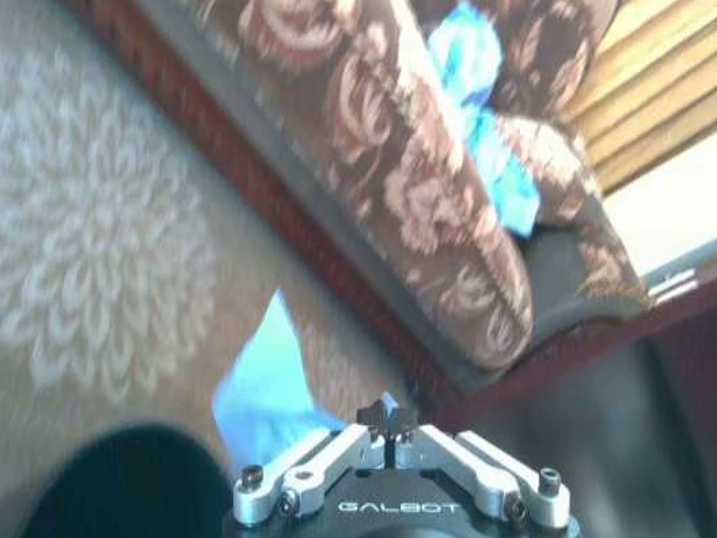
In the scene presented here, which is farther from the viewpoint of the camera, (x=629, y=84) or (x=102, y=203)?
(x=629, y=84)

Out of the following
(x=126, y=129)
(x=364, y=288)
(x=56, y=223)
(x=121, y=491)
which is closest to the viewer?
(x=121, y=491)

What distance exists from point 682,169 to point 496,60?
6.229 feet

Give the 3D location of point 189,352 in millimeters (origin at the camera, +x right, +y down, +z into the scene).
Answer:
(-294, 109, 766)

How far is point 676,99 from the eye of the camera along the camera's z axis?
2.62m

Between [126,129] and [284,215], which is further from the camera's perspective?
[284,215]

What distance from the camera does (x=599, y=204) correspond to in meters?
1.43

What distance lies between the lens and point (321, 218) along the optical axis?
0.95 meters

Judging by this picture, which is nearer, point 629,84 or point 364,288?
point 364,288

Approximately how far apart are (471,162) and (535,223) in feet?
1.33

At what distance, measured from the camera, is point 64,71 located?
72.4 cm

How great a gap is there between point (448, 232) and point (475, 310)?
0.21 meters

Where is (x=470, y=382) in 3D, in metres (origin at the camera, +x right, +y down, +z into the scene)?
(0.337, 0.256, 1.320)

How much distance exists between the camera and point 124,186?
2.473ft

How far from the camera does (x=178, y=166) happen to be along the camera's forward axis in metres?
0.88

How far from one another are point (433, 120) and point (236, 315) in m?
0.48

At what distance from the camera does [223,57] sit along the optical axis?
65.6 cm

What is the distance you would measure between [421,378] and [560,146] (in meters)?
0.69

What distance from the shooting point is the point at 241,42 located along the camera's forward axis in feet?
2.08

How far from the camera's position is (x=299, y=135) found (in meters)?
0.72

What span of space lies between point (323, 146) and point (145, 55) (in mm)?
303

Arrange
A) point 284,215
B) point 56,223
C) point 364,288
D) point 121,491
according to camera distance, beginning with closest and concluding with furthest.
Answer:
point 121,491 < point 56,223 < point 284,215 < point 364,288

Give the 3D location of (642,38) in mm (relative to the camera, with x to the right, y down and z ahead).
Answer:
(1622, -985, 2486)
